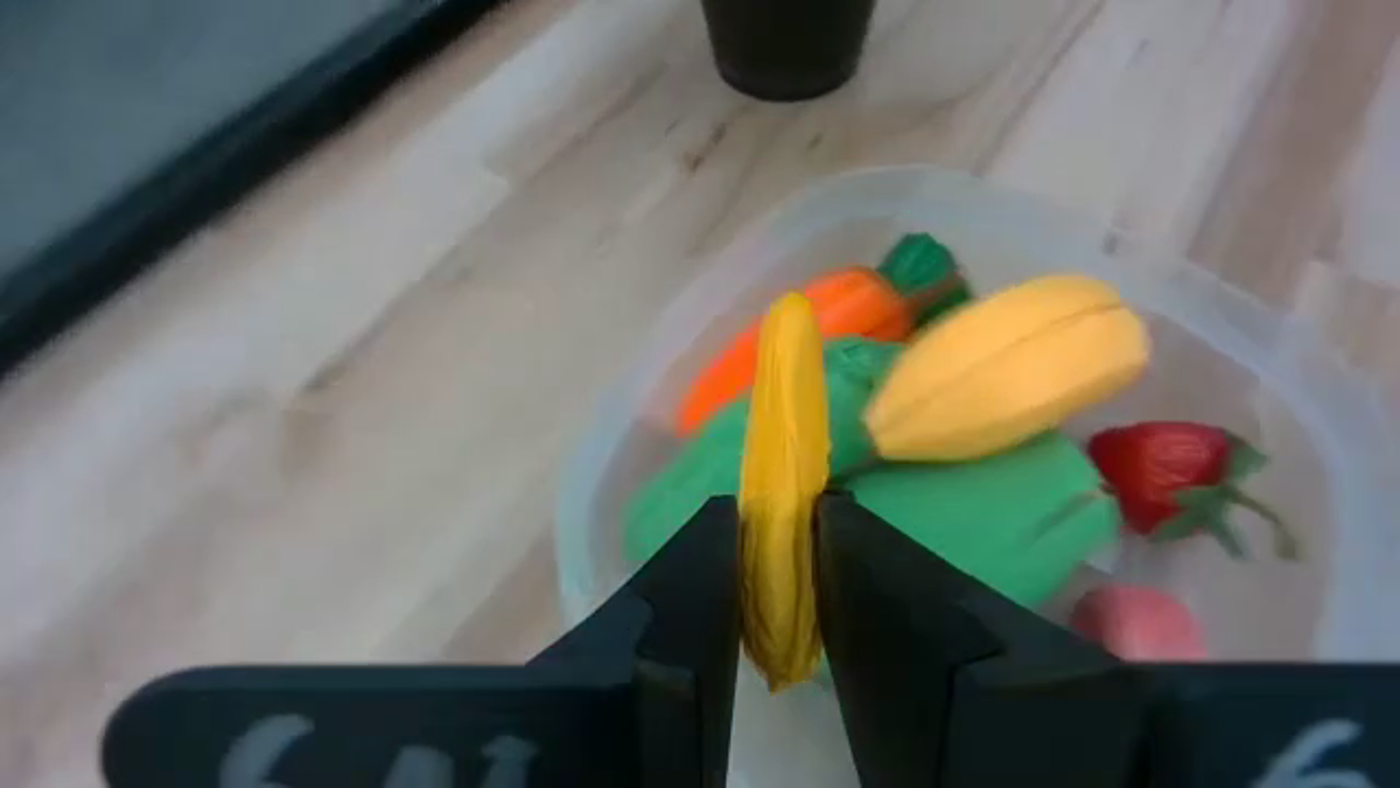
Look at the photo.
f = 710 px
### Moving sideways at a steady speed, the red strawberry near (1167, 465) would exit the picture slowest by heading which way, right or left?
left

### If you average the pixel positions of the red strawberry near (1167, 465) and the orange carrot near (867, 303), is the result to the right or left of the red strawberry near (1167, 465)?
left

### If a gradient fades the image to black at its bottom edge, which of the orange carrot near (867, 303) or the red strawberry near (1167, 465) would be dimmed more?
the red strawberry

